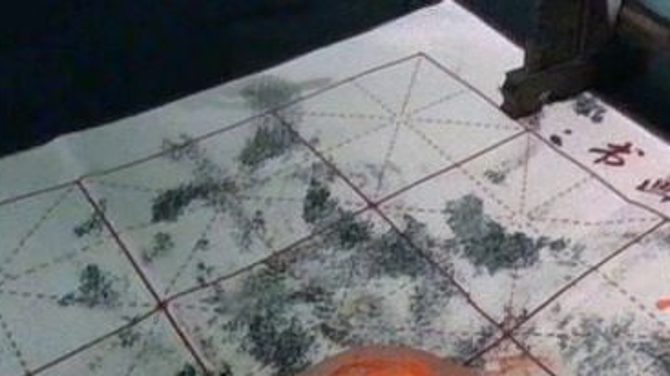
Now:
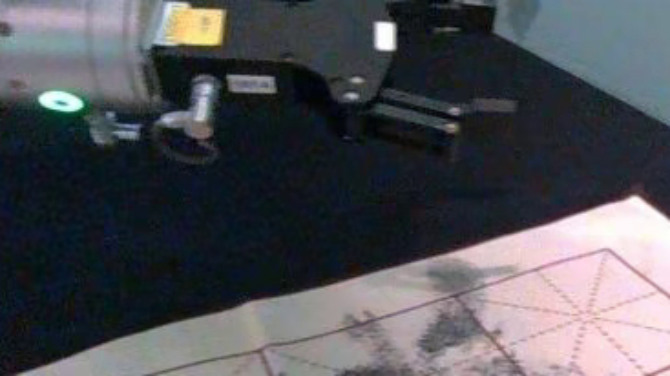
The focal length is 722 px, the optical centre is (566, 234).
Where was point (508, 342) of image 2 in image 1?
[325, 148]
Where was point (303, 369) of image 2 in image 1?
[125, 193]
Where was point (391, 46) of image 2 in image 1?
out of view
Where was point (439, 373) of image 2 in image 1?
[260, 182]
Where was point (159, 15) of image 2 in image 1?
out of view
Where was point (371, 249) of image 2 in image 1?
[181, 73]
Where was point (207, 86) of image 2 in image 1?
out of view
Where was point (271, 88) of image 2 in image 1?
out of view
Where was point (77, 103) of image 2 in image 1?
out of view
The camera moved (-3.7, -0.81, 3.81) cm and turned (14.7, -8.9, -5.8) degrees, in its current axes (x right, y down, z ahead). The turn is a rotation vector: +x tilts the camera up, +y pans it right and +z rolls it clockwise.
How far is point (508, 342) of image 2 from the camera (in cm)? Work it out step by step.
Match in image 1: (325, 148)
Lens distortion: small
Without the rotation = (325, 148) rotated by (-14.7, 8.9, 5.8) degrees = (445, 317)
Disparity in x = 445 − 508 = -63 px
Pixels from centre = 445 − 566 = -121 px
Depth = (focal length × move right − pixels from centre × move ahead) / disparity = (722 × (-3.7) − (-121) × 3.81) / (-63) = (-2671.4 − (-461.01)) / (-63) = -2210.39 / (-63) = 35.1 cm
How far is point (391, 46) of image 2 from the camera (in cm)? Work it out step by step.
Match in image 1: out of view, so can't triangulate
Estimated depth ≈ 31.4 cm
